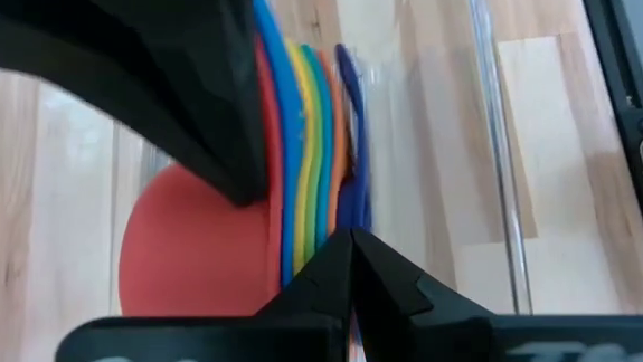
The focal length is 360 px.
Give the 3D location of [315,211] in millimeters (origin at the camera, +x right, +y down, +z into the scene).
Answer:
(-2, 8, 99)

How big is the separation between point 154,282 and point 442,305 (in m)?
0.077

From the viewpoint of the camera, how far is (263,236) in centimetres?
9.9

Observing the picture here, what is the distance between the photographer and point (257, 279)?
3.83 inches

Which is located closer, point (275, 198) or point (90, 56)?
point (90, 56)

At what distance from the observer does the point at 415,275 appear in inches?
2.89

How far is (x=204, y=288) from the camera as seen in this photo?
0.098 metres

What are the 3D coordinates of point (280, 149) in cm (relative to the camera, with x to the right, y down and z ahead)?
(-1.1, -0.8, 9.6)

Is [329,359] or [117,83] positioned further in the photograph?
[117,83]

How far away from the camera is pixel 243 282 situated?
0.097 meters

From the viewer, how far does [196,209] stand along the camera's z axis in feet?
0.339

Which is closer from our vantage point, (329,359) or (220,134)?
(329,359)

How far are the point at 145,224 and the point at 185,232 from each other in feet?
0.042

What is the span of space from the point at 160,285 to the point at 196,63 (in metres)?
0.064

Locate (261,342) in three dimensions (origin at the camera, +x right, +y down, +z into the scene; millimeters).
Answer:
(-6, 16, 35)

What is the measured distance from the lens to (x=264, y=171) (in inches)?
3.86

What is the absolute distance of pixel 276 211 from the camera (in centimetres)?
9.7

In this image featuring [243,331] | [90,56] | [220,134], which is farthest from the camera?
[220,134]

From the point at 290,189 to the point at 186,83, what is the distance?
0.124ft

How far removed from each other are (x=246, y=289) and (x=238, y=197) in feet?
0.083

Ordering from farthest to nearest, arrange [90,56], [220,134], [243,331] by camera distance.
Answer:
[220,134]
[90,56]
[243,331]

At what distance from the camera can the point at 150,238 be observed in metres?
0.102

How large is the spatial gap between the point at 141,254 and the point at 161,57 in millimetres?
61
